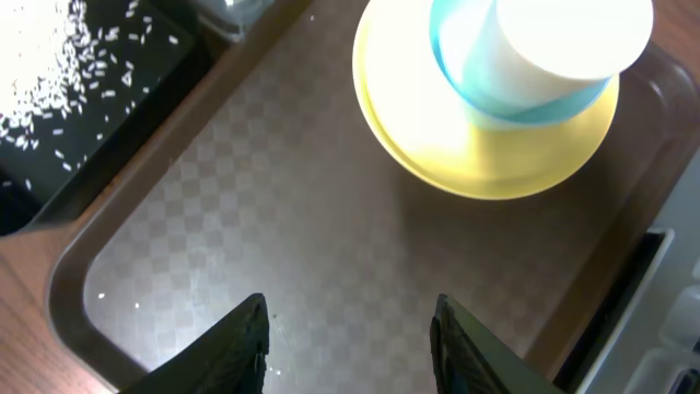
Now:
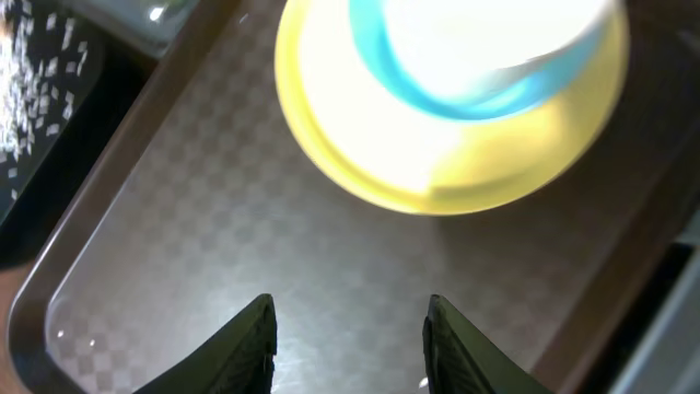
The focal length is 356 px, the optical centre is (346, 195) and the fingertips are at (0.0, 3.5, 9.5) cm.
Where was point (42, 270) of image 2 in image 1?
[86, 236]
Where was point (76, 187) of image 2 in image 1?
[130, 155]
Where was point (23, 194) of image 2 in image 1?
[91, 157]
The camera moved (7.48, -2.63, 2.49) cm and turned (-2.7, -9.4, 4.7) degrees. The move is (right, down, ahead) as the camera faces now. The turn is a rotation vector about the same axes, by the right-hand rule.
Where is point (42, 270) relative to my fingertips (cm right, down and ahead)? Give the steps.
Match in image 1: (86, 236)
Lens distortion: small
Corrected for the turn = (86, 236) rotated by (2.7, 9.4, -4.7) degrees = (171, 233)
Shift in x = 171 - 42 = 129 px
Pixels from centre = 171 - 346 = -175 px
Depth = (focal length * move right - pixels from centre * move ahead) / shift = (356 * 7.48 - (-175) * 2.49) / 129 = (2662.88 - (-435.75)) / 129 = 3098.63 / 129 = 24.0 cm
Right of the camera ~ -20.8 cm
Down from the camera ~ 5.2 cm
From the fingertips = (right, down, depth) - fingertips = (-20.8, 5.2, 24.0) - (0.0, 3.5, 9.5) = (-20.8, 1.7, 14.5) cm
If I closed now, would that point be between the fingertips? no
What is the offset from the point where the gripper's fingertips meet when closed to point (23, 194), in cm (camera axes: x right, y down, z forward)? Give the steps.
Match in image 1: (91, 157)
Lens distortion: small
Corrected for the turn = (91, 157) rotated by (2.7, 9.4, -4.7) degrees = (167, 161)
Shift in x = 167 - 23 = 144 px
Pixels from centre = 167 - 346 = -179 px
Depth = (focal length * move right - pixels from centre * move ahead) / shift = (356 * 7.48 - (-179) * 2.49) / 144 = (2662.88 - (-445.71)) / 144 = 3108.59 / 144 = 21.6 cm
Right of the camera ~ -19.9 cm
Down from the camera ~ -0.1 cm
From the fingertips = (right, down, depth) - fingertips = (-19.9, -0.1, 21.6) - (0.0, 3.5, 9.5) = (-19.9, -3.6, 12.1) cm
If I closed now, would that point be between the fingertips? no
